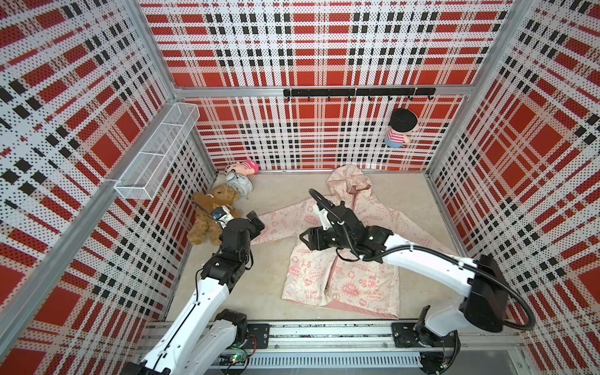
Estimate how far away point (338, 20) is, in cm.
74.8
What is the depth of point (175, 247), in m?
0.94
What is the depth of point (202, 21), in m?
0.75
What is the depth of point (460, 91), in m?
0.91
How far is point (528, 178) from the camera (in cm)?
71.1
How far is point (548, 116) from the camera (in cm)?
64.8
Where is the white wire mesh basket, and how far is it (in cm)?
(139, 180), 69.3 cm
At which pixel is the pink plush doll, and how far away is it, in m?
(246, 167), 1.177 m
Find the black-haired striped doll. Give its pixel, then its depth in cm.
(402, 121), 94.2 cm
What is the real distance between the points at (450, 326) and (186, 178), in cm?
110.5
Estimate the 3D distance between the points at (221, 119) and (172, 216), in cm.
46.5
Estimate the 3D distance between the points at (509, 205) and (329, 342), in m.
0.76
